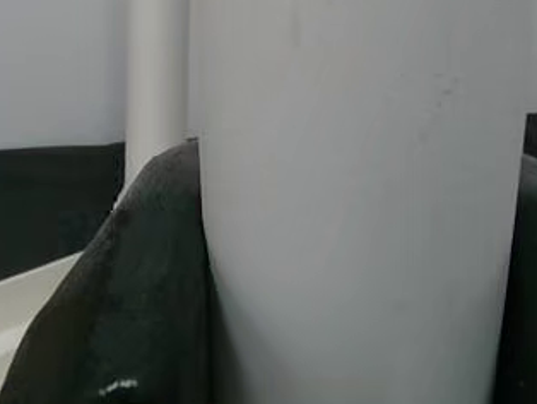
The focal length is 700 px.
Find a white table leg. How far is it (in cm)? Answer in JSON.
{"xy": [361, 62], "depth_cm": 5.8}
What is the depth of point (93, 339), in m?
0.058
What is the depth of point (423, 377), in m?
0.065
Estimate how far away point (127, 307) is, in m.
0.061
